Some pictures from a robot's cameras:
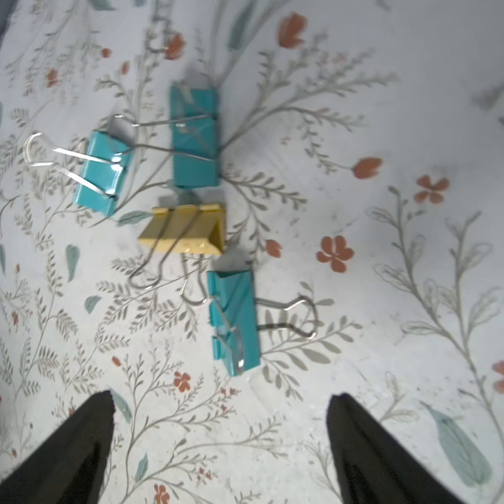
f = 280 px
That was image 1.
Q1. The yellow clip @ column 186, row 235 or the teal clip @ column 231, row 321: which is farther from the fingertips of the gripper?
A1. The yellow clip

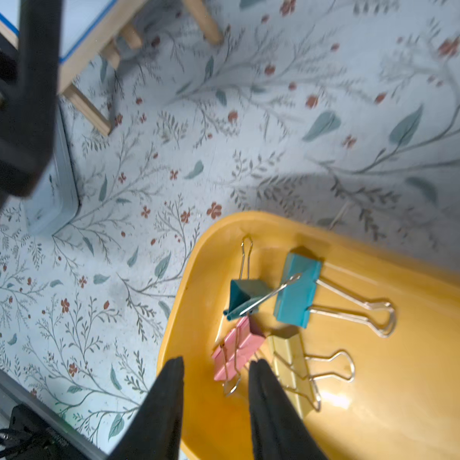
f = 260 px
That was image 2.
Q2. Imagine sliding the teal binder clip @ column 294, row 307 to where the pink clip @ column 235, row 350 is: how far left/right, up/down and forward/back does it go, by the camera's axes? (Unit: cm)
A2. Left by 4.6 centimeters, down by 3.6 centimeters, forward by 1.0 centimeters

